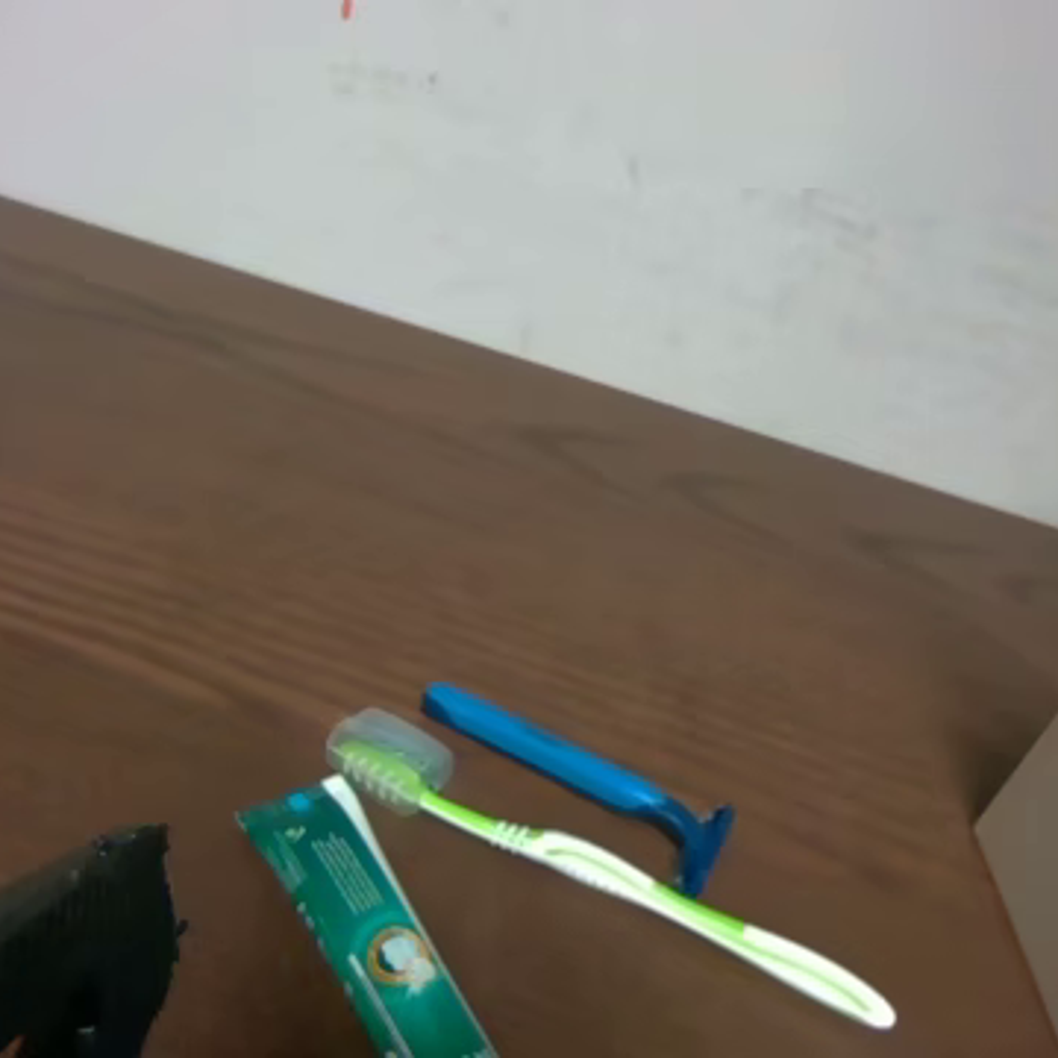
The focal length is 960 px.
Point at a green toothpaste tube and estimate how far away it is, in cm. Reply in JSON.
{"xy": [312, 836], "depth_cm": 27.0}
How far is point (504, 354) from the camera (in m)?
0.615
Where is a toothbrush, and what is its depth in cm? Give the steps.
Pixel: (377, 768)
Endpoints: (333, 753), (891, 1008)
Apparent size = sqrt((891 - 333)**2 + (1008 - 753)**2) = 614 px
Actual size ~ 18.6 cm
Depth = focal length * actual size / apparent size = 960 * 18.6 / 614 = 29.1 cm
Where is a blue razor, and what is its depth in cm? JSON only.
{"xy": [462, 709], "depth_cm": 32.9}
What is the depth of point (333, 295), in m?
0.606
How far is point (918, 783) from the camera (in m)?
0.383
